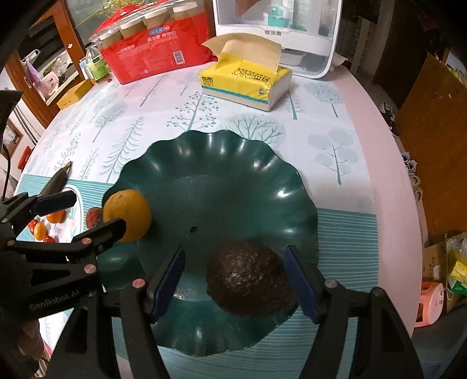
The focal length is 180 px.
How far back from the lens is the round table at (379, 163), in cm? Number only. 20.5
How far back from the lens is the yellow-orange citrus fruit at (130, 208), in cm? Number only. 14.4
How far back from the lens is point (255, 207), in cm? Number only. 18.0
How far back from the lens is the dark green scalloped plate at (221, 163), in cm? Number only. 20.1
